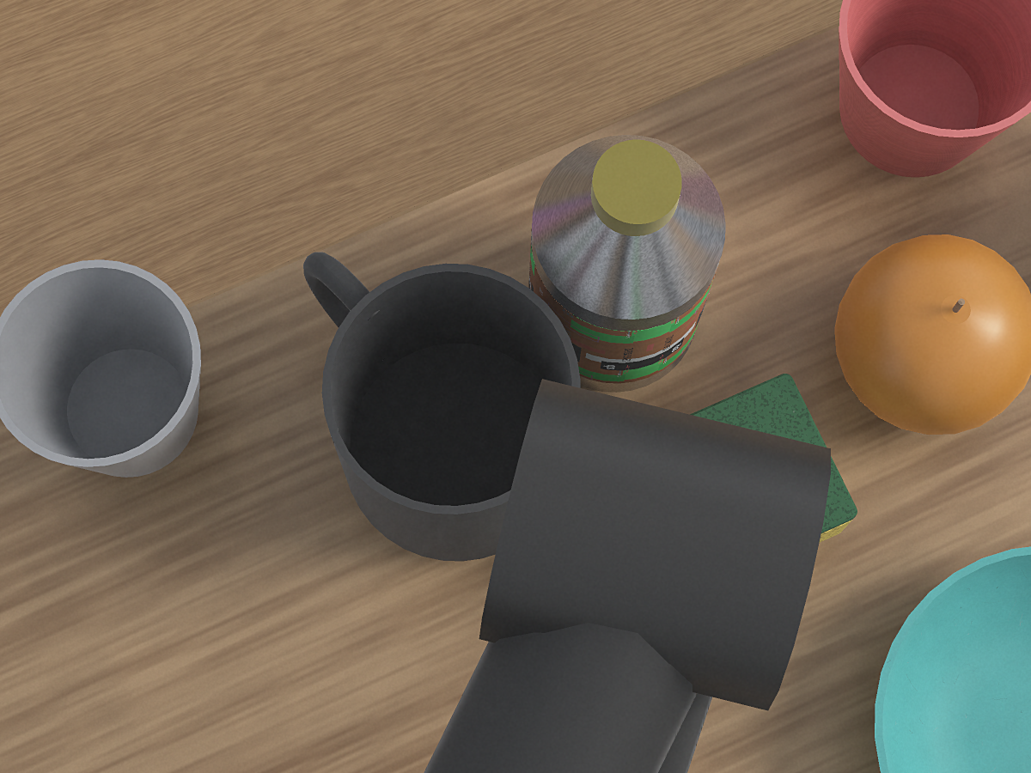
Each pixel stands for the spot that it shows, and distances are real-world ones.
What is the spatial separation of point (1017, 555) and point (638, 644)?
1.317ft

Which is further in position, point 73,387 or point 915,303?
point 73,387

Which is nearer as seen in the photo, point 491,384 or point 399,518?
point 399,518

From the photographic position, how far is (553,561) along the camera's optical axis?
42.0cm

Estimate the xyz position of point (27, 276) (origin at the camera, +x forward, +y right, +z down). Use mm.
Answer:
(1683, -391, -89)

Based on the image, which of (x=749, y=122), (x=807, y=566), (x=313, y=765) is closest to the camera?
(x=807, y=566)

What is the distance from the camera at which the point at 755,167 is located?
0.868 m

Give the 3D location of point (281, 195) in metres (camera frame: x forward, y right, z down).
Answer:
(1.701, -0.190, -0.155)

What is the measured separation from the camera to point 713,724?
2.667 feet

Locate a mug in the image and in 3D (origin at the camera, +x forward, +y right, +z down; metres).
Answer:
[435, 396], at (0.840, -0.032, 0.004)

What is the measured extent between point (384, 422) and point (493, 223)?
0.312 feet

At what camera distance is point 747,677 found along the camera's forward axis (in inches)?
16.76

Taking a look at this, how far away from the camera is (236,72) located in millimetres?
1726

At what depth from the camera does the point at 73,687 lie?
815 millimetres

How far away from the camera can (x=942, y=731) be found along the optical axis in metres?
0.809

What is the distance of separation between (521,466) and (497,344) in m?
0.414

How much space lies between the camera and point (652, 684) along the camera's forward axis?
42.7 cm

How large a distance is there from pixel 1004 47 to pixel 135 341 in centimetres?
36.7
